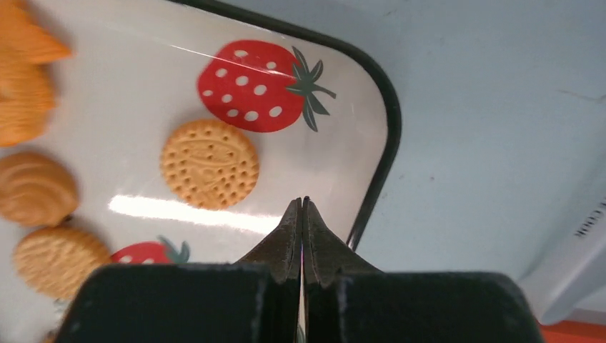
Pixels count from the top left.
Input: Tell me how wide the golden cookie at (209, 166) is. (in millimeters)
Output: 47 mm
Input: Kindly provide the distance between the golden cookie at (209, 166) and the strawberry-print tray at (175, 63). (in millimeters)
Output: 50 mm
